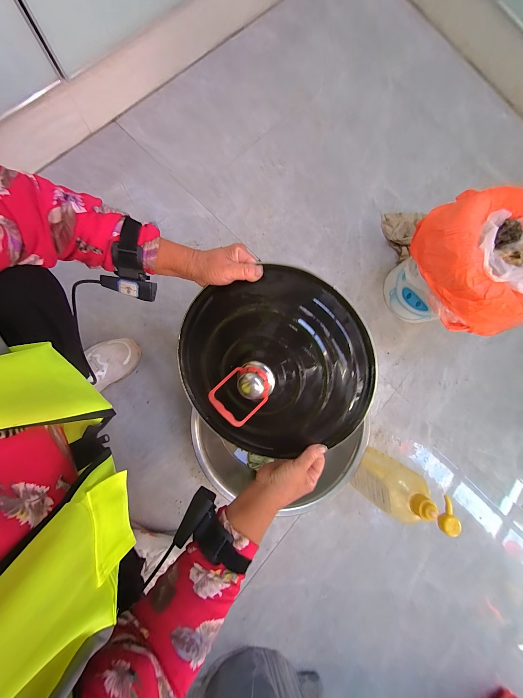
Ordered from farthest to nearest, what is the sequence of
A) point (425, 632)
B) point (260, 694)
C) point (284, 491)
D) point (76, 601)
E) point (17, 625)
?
point (425, 632), point (260, 694), point (284, 491), point (76, 601), point (17, 625)

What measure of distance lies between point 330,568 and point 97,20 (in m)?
1.351

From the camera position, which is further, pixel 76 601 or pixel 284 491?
pixel 284 491

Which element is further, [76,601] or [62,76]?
[62,76]

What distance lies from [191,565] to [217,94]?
1.063 m

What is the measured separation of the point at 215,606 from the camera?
0.856ft

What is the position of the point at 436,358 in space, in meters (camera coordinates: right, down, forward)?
(0.520, 0.027, 0.695)

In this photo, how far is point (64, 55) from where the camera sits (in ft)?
1.685

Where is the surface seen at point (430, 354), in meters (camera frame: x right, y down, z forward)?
(0.502, 0.016, 0.694)

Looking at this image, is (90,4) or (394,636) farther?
(394,636)

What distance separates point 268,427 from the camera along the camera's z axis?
369 millimetres

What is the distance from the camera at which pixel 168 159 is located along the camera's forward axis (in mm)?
650

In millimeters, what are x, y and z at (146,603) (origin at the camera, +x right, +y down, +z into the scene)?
(-131, 291, 268)

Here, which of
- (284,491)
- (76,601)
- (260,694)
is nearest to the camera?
(76,601)

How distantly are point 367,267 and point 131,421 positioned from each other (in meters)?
0.769

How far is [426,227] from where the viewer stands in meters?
0.503

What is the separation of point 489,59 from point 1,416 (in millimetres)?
1582

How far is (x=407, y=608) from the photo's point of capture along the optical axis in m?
0.614

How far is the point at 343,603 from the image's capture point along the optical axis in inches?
23.63

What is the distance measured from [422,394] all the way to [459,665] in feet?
2.168

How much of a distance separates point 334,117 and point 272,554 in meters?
1.260

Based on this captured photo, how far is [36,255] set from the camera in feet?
0.794

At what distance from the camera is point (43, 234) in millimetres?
239
